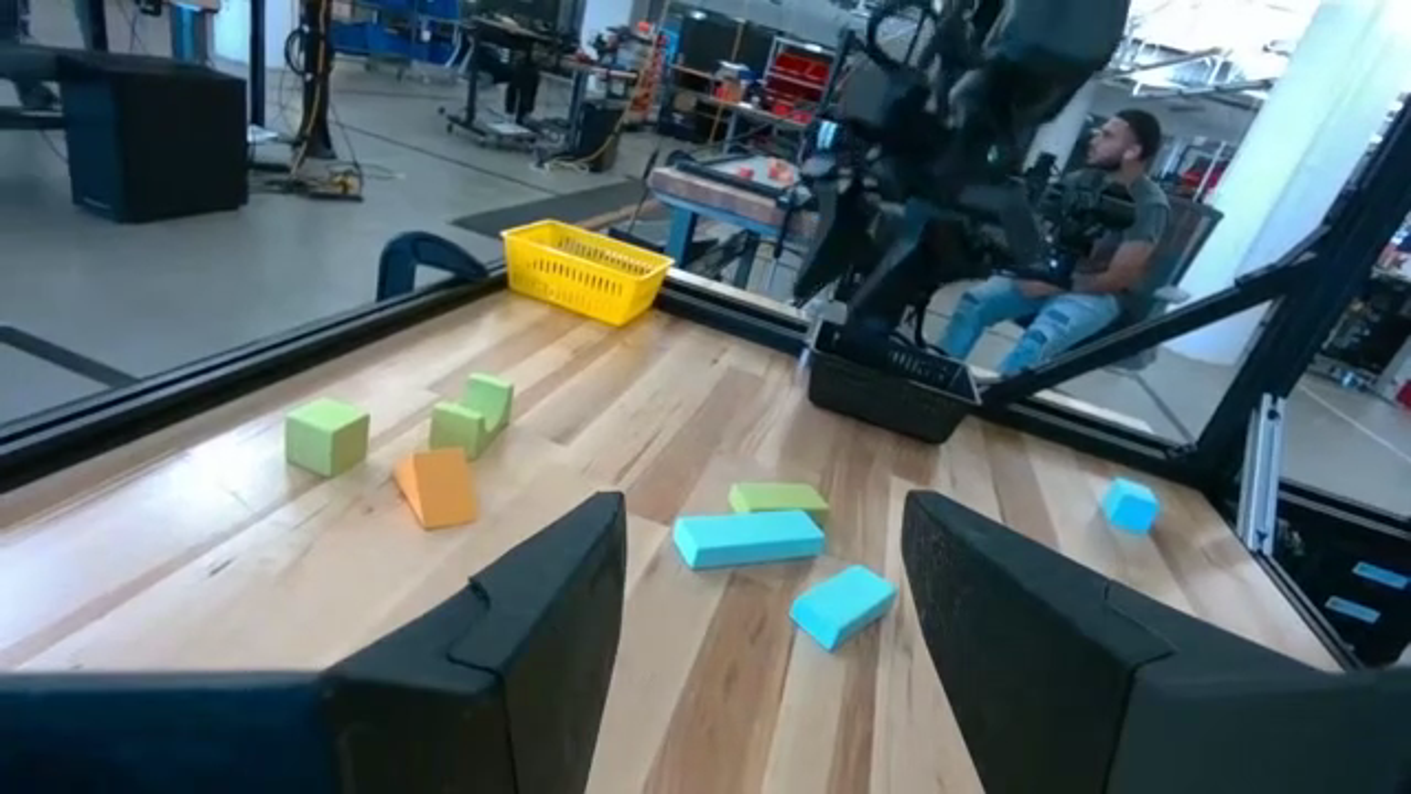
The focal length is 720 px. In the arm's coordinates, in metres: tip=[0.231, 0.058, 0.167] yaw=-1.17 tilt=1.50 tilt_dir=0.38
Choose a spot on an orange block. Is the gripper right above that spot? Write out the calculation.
Orange block: pixel (433, 473)
Going straight down, the gripper lands: below the image
Gap right in the image: about -0.123 m
Gap up in the image: about 0.241 m
Image right, in the arm's axes = (cos(yaw), sin(yaw)) = (cos(-1.17), sin(-1.17)) = (0.390, -0.921)
Image up, in the arm's axes = (-sin(yaw), cos(yaw)) = (0.921, 0.390)
Move = gap right * image right + gap up * image up = -0.123 * (0.390, -0.921) + 0.241 * (0.921, 0.390) = (0.174, 0.207) m
New position = tip + move = (0.231, 0.058) + (0.174, 0.207) = (0.405, 0.265) m
Length of the move = sqrt(0.174^2 + 0.207^2) = 0.270 m
Lined up (within 0.02 m)? 0.270 >= 0.02, so no
